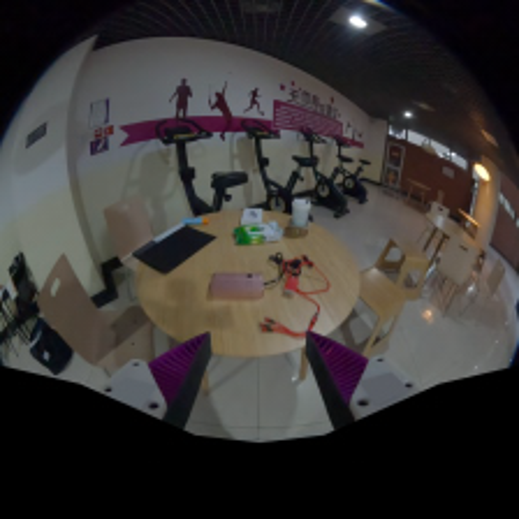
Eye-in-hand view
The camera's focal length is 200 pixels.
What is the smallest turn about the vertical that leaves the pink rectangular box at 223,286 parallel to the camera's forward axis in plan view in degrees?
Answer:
85
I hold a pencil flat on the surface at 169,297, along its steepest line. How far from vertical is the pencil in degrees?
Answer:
90
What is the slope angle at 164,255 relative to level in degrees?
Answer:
4
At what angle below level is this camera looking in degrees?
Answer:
36
